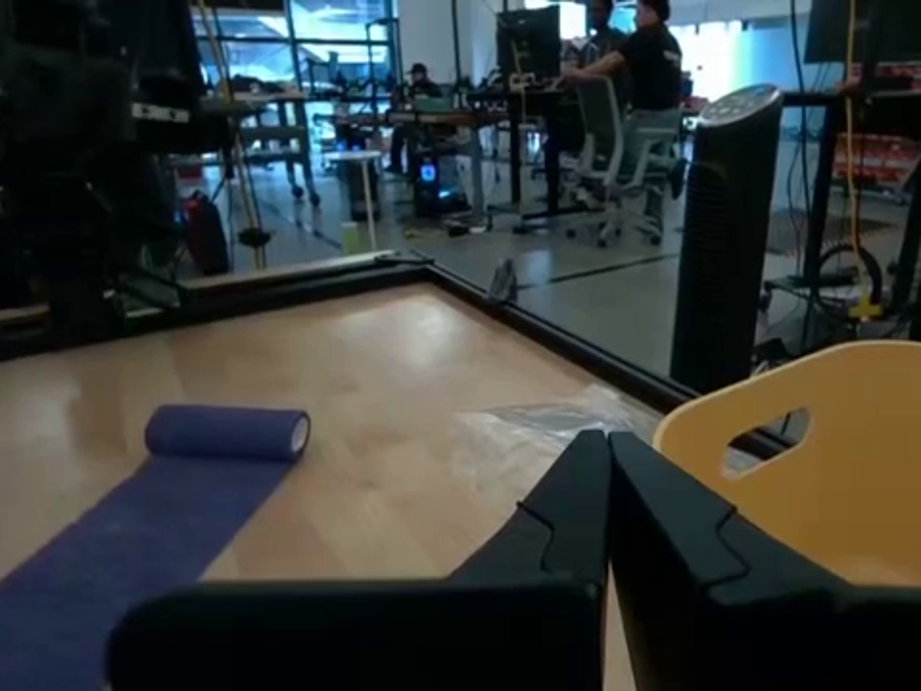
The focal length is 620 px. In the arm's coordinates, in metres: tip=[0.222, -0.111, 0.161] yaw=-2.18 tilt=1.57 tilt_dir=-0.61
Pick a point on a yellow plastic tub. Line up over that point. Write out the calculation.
Yellow plastic tub: pixel (887, 482)
Where the gripper would land: below the image
Offset right in the image ≈ 0.156 m
Offset up in the image ≈ 0.166 m
Image right, in the arm's axes = (cos(yaw), sin(yaw)) = (cos(-2.18), sin(-2.18)) = (-0.572, -0.820)
Image up, in the arm's axes = (-sin(yaw), cos(yaw)) = (0.820, -0.572)
Move = offset right × image right + offset up × image up = 0.156 × (-0.572, -0.820) + 0.166 × (0.820, -0.572) = (0.047, -0.223) m
Goal = tip + move = (0.222, -0.111) + (0.047, -0.223) = (0.269, -0.334) m
Distance to move = √(0.047² + (-0.223)²) = 0.228 m
Lined up to begin with (within 0.02 m)? 0.228 ≥ 0.02, so no
